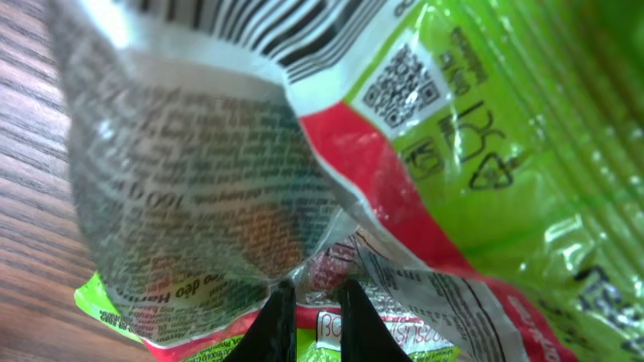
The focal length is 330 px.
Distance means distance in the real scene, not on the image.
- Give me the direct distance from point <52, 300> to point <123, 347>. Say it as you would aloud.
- three centimetres
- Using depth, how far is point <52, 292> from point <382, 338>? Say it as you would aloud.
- fourteen centimetres
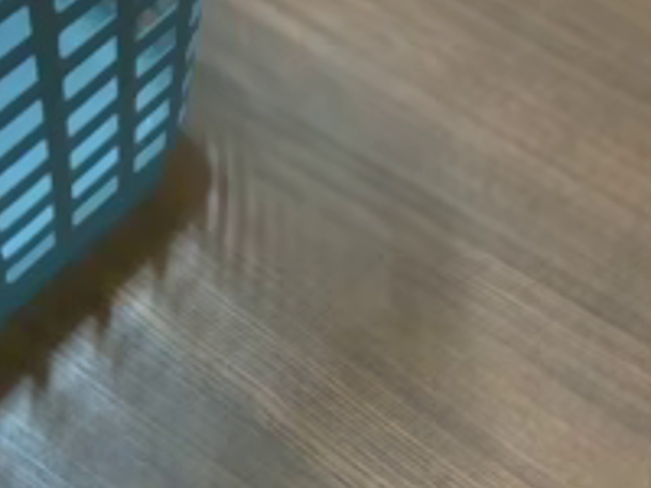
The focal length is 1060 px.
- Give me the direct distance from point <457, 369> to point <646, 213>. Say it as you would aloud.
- fourteen centimetres
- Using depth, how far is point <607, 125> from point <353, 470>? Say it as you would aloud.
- twenty-four centimetres
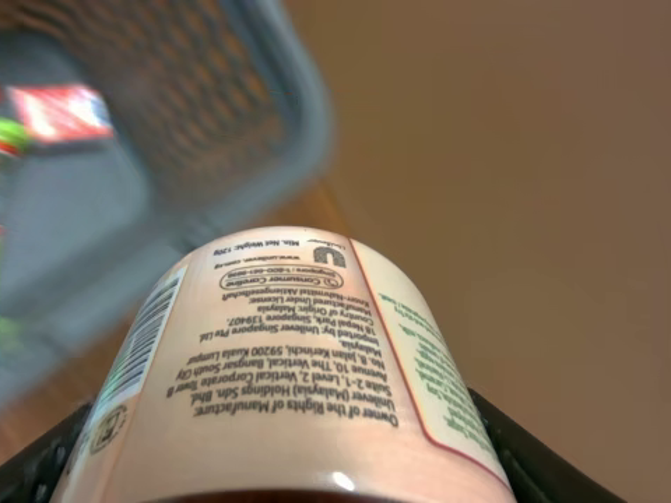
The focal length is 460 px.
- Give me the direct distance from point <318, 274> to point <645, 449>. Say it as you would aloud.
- seventy-seven centimetres
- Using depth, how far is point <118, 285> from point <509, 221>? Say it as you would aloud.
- fifty centimetres
